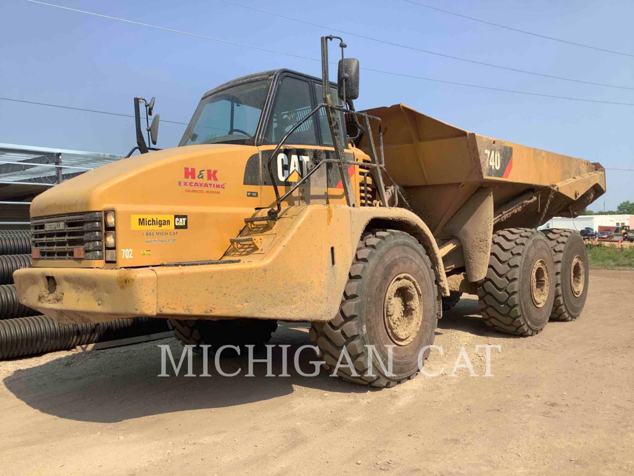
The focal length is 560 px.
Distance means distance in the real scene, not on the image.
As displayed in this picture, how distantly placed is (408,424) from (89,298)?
2414mm

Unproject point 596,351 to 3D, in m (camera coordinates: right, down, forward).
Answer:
(3.04, 1.24, 6.05)

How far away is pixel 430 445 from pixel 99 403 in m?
2.86

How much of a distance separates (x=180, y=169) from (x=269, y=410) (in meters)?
2.00

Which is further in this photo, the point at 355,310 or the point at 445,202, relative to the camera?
the point at 445,202

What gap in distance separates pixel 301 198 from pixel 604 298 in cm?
773

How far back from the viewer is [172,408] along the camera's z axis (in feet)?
14.9

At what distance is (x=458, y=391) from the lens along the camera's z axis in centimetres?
477

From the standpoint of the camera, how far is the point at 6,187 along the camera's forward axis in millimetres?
10359

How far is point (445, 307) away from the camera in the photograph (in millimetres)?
9414

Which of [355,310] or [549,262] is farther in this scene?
[549,262]

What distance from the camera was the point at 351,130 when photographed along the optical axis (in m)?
5.93

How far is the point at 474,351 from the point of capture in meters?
6.16

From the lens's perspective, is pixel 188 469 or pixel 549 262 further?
pixel 549 262

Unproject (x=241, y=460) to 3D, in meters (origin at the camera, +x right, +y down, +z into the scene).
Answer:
(-0.47, 1.39, 3.47)

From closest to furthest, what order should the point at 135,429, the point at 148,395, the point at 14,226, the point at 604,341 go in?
the point at 135,429, the point at 148,395, the point at 604,341, the point at 14,226

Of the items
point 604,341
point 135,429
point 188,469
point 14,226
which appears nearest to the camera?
point 188,469

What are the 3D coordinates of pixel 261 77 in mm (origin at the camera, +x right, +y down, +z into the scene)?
(-507, -1469, 5117)

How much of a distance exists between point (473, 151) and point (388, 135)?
1065mm

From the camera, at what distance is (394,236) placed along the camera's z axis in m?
5.09

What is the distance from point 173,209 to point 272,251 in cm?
80

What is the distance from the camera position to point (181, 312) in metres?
3.81

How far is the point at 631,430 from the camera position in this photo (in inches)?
148
